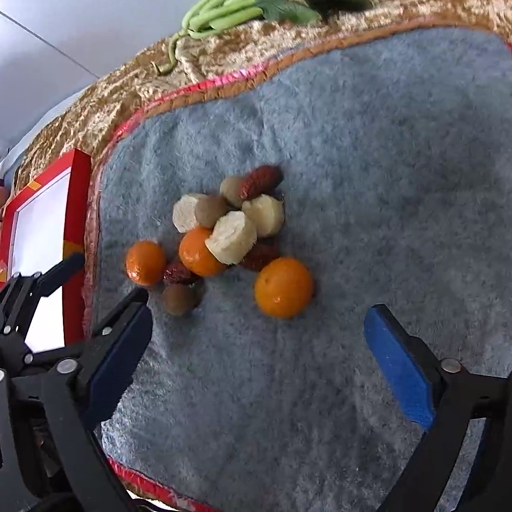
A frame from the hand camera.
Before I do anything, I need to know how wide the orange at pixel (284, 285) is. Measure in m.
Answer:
That'd be about 0.034 meters.
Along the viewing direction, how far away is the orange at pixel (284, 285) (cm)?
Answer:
Maybe 15.1 centimeters.
